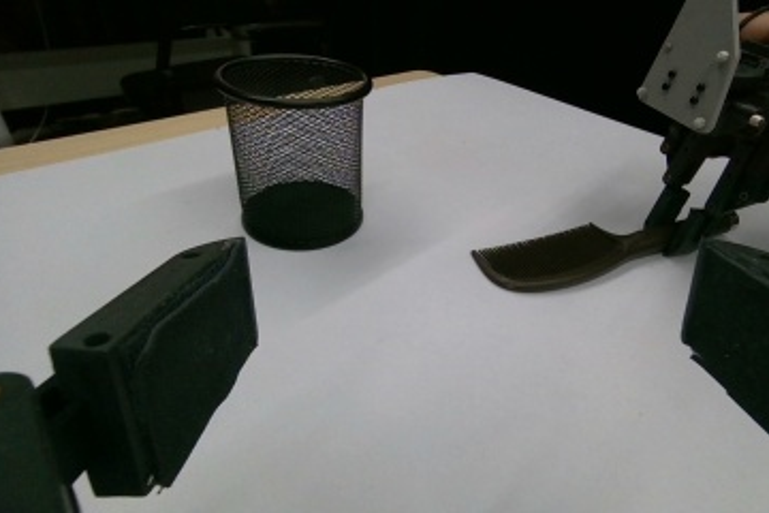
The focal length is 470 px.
<question>Find the true width of the cup.
A. 7 cm
B. 16 cm</question>
<answer>A. 7 cm</answer>
<question>What is the maximum extent of the cup?
A. 13 cm
B. 6 cm</question>
<answer>A. 13 cm</answer>
